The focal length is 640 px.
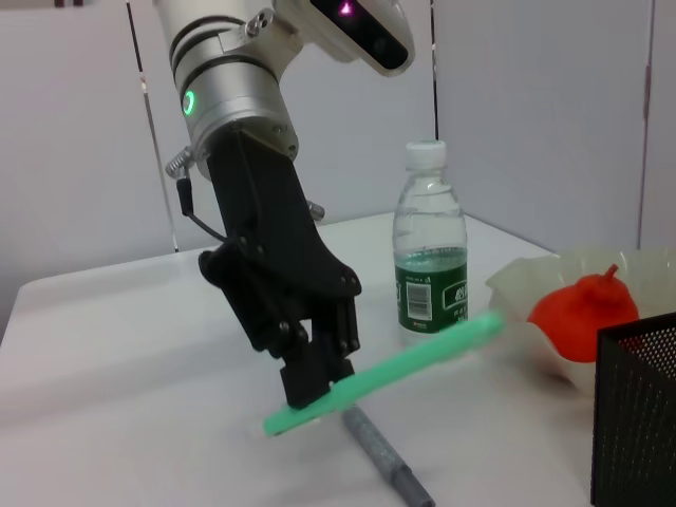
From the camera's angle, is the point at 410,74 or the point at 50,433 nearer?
the point at 50,433

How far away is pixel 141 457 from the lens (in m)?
0.448

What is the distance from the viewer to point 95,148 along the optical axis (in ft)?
2.685

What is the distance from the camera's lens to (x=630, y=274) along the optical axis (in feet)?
1.899

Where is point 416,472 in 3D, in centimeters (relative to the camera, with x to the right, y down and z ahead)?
(4.5, 13.8, 40.8)

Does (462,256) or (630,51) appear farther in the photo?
(630,51)

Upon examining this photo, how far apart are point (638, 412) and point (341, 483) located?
0.183 metres

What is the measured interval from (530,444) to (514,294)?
0.155 m

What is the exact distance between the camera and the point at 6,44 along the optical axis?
75.0cm

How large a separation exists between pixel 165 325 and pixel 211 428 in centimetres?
21.0

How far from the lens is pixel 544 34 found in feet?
2.279

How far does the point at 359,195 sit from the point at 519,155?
0.263m

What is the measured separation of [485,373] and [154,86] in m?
0.561

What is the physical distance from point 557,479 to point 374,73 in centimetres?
65.1

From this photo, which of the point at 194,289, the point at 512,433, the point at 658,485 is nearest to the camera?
the point at 658,485

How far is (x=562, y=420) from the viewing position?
1.464 feet

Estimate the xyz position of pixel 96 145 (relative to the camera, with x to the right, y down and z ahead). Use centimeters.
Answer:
(-31.4, -13.9, 81.7)

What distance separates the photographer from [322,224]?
3.119 feet

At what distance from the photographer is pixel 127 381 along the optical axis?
55.3cm

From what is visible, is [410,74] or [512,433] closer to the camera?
[512,433]

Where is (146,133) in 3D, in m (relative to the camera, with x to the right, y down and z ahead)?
(-0.257, -0.157, 0.833)

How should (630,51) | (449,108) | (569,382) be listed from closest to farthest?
1. (569,382)
2. (630,51)
3. (449,108)

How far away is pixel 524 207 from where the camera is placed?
79.5 centimetres
